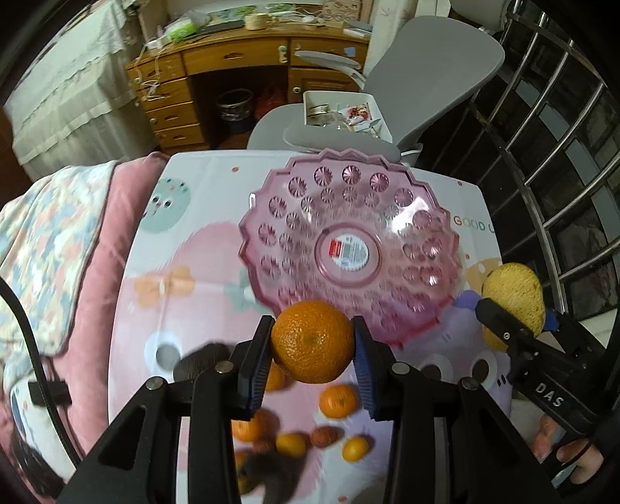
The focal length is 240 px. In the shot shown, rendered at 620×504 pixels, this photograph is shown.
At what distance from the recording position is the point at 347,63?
626 millimetres

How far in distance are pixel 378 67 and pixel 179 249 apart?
81.3 cm

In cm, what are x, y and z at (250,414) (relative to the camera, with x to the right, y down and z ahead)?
(-1.8, 4.5, 6.0)

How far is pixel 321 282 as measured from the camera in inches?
12.34

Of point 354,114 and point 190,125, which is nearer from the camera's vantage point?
point 354,114

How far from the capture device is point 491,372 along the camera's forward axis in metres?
0.27

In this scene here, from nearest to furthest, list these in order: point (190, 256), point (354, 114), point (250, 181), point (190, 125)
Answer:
point (190, 256) < point (250, 181) < point (354, 114) < point (190, 125)

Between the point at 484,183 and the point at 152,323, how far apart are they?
0.82 metres

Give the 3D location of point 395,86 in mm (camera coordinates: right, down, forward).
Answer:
(244, -495, 502)

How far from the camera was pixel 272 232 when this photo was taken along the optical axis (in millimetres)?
297

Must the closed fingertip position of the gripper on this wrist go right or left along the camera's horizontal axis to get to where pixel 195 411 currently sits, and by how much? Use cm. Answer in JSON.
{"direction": "left", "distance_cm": 3.0}

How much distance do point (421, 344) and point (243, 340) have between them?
236 mm

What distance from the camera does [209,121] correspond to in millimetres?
1135

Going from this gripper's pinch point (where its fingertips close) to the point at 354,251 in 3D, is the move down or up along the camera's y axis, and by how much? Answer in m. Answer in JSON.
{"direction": "up", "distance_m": 0.051}

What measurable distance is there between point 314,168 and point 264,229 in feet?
0.38

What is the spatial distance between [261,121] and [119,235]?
1.964ft

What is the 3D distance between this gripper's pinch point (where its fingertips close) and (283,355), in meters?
0.04

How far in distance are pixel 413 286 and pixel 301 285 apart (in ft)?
0.48

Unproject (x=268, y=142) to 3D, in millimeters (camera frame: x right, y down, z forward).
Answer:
(-128, -384, 686)

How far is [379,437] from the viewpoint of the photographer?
239mm

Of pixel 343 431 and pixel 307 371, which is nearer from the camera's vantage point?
pixel 307 371

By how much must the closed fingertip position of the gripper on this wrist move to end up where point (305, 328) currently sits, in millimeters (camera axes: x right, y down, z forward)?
(-1, -8, -35)

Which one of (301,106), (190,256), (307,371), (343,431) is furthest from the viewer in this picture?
(301,106)

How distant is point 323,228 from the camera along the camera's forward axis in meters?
0.34

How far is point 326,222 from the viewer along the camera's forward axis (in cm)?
34.5

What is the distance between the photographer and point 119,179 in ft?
1.71

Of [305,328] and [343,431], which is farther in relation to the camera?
[343,431]
